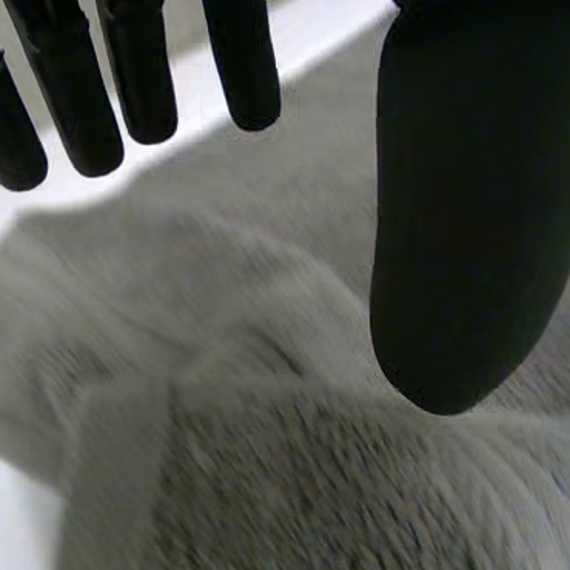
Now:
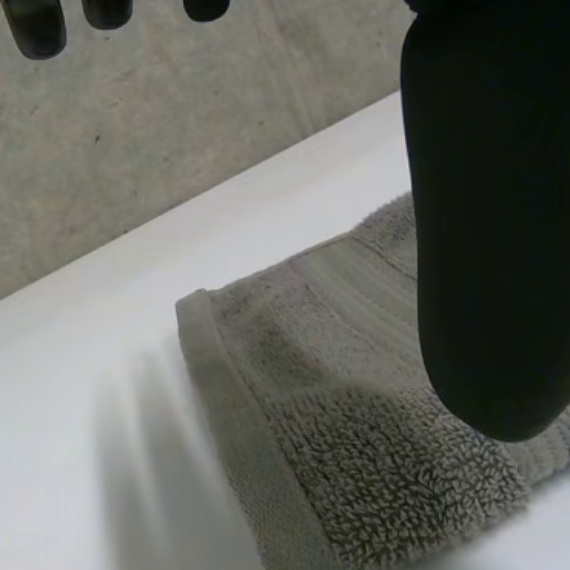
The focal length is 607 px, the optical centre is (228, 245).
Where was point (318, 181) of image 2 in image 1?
[190, 108]
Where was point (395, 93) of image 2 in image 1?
hidden
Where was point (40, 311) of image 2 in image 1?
out of view
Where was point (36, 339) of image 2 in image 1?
out of view
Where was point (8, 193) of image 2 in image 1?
out of view
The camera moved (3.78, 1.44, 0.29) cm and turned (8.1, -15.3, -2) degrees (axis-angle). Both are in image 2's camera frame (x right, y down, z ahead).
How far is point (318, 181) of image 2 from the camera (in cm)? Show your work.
Same point in image 1: (190, 108)
Lens distortion: small
With the camera's turn undone = (190, 108) rotated by (-8.1, 15.3, 2) degrees = (357, 196)
Shift in x = 357 - 318 = 39 px
Pixels from centre = 357 - 228 = 129 px
Depth = (focal length * move right - pixels from centre * move ahead) / shift = (607 * 3.78 - 129 * 0.29) / 39 = (2294.46 - 37.41) / 39 = 2257.05 / 39 = 57.9 cm
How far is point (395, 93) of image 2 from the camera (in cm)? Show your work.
Same point in image 1: hidden, so can't triangulate
Depth by eye ~ 67.8 cm
